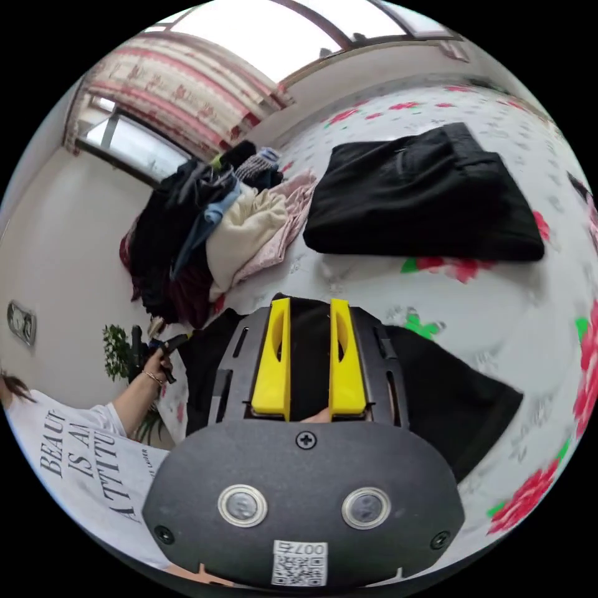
Input: how far away is the spot at pixel column 329, row 149 from the camera in this shot
Output: The depth is 57.1 centimetres.
Input: Tell me the distance from the viewpoint to the spot at pixel column 197, row 388.
Output: 46.1 centimetres from the camera.
Input: Okay, the spot at pixel column 145, row 331 versus the spot at pixel column 384, row 271: which one's closer to the camera?
Output: the spot at pixel column 384, row 271
